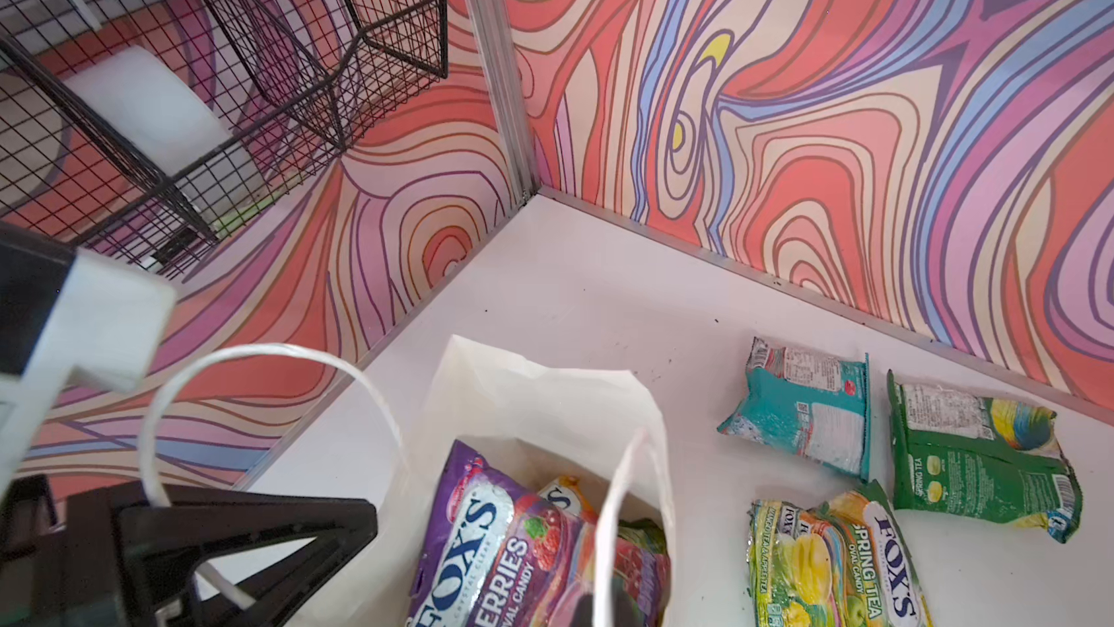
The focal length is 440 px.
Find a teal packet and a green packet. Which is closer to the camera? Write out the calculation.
Teal packet: at (800, 411), depth ≈ 45.7 cm
Green packet: at (980, 464), depth ≈ 41.4 cm
Comparison: 41.4 < 45.7
Closer: green packet
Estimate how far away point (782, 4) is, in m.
0.421
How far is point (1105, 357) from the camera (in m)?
0.466
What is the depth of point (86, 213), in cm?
35.3
